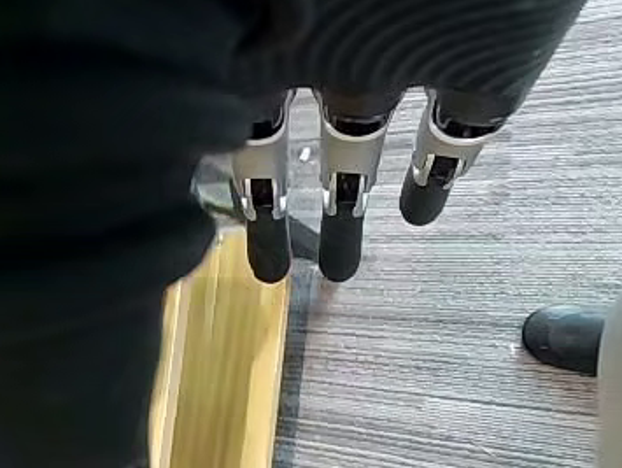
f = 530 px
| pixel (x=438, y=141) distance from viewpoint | 5.5 inches. |
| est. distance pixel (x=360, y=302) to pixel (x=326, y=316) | 1.7 inches. |
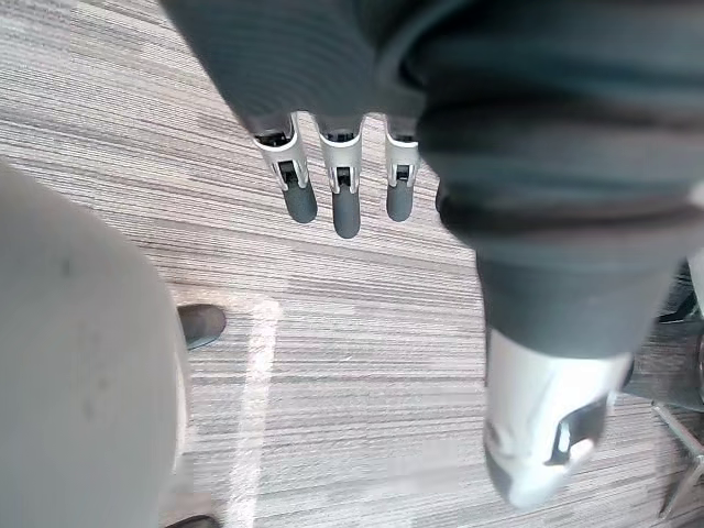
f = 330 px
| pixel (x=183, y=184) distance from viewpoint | 18.6 inches. |
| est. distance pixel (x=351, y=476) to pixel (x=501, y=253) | 23.9 inches. |
